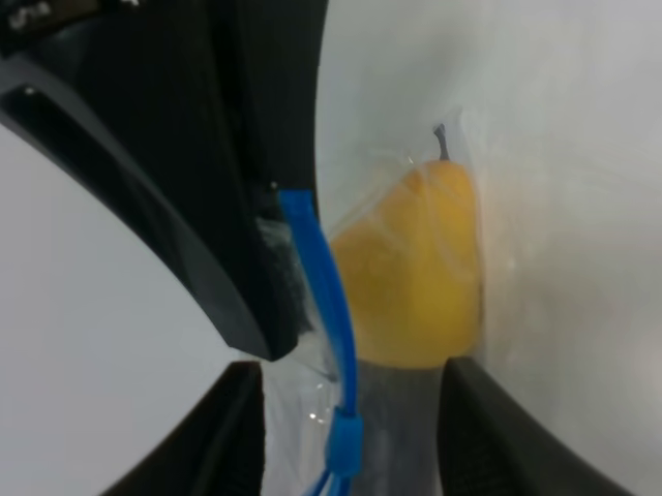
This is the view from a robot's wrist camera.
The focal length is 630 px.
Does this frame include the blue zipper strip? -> Yes
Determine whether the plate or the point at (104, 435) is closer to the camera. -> No plate in this image
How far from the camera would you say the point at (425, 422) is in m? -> 0.301 m
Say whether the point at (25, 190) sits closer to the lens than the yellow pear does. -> No
